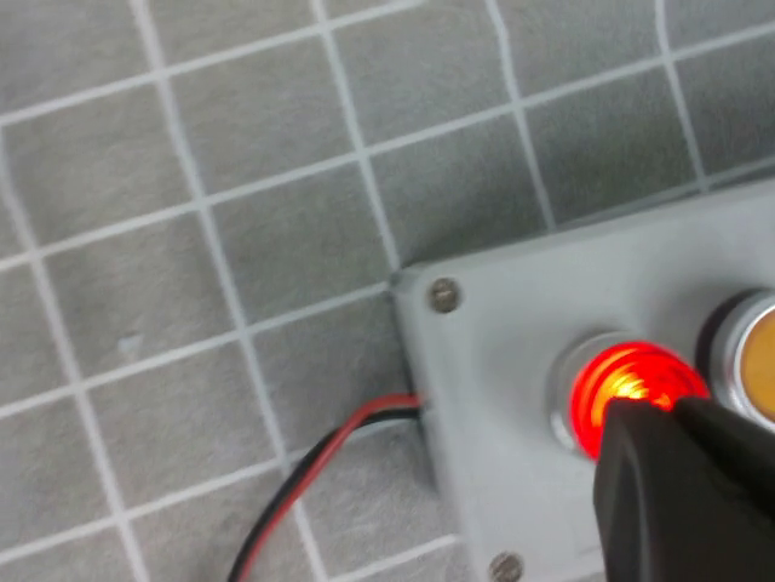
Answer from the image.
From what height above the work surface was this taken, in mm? 223 millimeters.
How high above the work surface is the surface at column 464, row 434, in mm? 66 millimeters.
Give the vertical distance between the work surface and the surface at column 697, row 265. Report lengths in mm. 69 millimeters.
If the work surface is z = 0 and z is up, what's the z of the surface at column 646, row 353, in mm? 87 millimeters.
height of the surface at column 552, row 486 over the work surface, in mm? 66 millimeters.
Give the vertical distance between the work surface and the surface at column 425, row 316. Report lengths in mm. 66 millimeters.
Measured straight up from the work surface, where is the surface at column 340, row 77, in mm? 0 millimeters.
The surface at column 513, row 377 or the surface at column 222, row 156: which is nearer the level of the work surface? The surface at column 222, row 156.
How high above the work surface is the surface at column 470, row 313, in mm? 67 millimeters.
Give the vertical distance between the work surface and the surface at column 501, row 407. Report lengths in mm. 67 millimeters.
